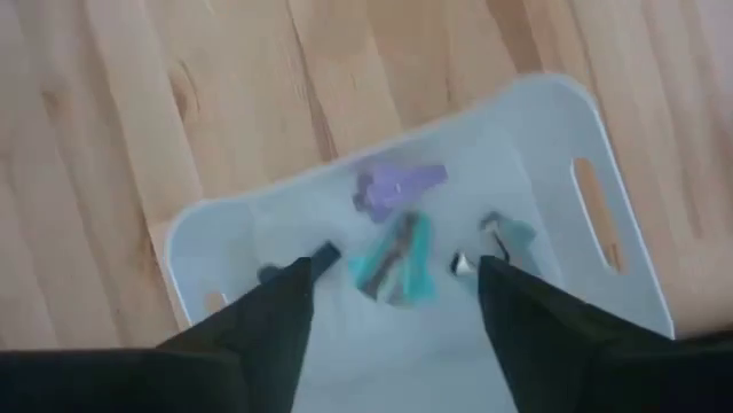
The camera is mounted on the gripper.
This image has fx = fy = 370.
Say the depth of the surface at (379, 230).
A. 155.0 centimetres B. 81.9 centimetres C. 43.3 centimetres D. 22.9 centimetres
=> D
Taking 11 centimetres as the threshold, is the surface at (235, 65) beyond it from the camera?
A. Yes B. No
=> A
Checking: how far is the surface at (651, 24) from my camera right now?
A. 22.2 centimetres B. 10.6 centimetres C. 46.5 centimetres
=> A
